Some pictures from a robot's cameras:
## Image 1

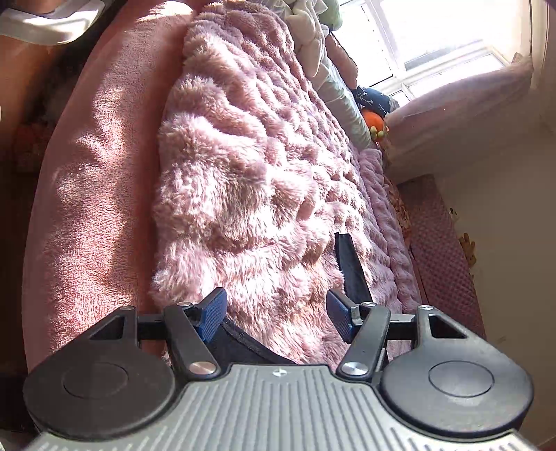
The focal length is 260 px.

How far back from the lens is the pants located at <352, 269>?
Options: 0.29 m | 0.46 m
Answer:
0.46 m
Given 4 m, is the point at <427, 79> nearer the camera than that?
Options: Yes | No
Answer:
Yes
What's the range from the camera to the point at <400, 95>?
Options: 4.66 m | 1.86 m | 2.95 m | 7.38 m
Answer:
1.86 m
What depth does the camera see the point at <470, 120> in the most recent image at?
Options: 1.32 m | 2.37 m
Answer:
1.32 m
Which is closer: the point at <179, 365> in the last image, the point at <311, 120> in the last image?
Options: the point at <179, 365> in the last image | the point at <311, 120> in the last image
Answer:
the point at <179, 365> in the last image
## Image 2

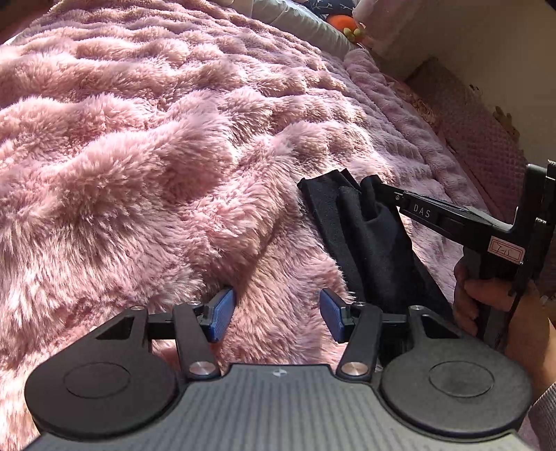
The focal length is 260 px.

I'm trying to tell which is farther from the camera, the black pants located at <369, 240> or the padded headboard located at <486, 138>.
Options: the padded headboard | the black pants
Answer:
the padded headboard
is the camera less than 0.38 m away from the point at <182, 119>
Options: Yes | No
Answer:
Yes
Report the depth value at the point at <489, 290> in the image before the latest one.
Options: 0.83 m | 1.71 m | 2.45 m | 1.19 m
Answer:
1.71 m
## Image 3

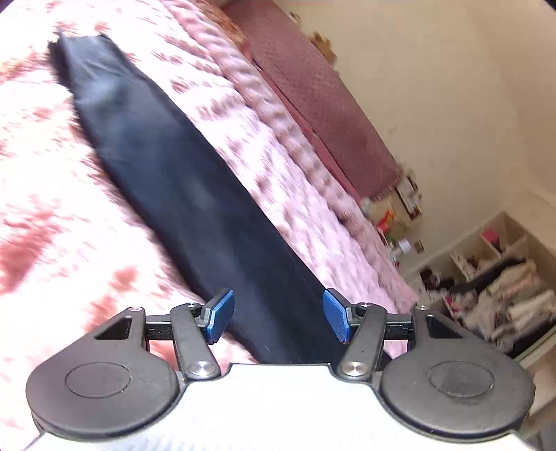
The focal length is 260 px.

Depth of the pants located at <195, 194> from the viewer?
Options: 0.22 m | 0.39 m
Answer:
0.22 m
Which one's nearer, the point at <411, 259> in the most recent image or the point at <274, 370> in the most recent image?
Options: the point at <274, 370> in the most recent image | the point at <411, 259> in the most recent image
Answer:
the point at <274, 370> in the most recent image
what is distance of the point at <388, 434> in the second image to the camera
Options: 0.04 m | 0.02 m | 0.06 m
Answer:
0.04 m
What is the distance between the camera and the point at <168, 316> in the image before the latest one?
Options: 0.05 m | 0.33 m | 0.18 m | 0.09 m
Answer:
0.09 m
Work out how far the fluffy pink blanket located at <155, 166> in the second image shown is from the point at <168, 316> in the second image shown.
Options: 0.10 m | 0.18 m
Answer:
0.10 m
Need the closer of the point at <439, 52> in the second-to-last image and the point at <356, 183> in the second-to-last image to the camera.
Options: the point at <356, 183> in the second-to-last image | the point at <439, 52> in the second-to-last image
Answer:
the point at <356, 183> in the second-to-last image
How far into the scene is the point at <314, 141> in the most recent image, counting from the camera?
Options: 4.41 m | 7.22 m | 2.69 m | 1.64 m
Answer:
1.64 m
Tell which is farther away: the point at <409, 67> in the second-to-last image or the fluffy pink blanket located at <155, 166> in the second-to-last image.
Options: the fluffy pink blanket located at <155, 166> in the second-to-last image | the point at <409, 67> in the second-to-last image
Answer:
the point at <409, 67> in the second-to-last image
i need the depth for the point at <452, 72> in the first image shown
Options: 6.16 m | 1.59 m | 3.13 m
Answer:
1.59 m
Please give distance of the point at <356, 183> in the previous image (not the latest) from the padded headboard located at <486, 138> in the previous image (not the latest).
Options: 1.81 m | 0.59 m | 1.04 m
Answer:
1.81 m
